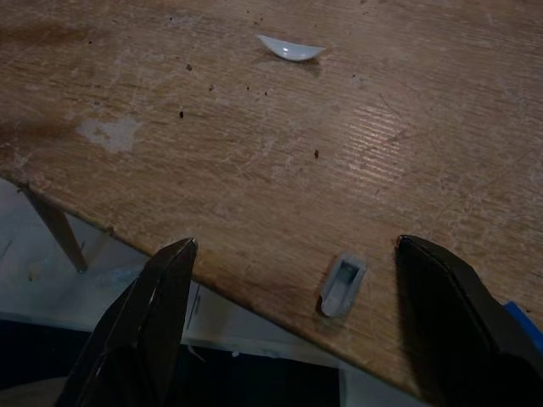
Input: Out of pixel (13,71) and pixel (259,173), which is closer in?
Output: pixel (259,173)
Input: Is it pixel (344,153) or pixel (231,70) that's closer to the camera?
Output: pixel (344,153)
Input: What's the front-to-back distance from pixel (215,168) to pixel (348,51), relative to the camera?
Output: about 33 mm
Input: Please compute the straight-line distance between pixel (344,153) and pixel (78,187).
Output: about 95 mm
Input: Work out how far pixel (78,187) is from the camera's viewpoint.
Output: about 120 mm
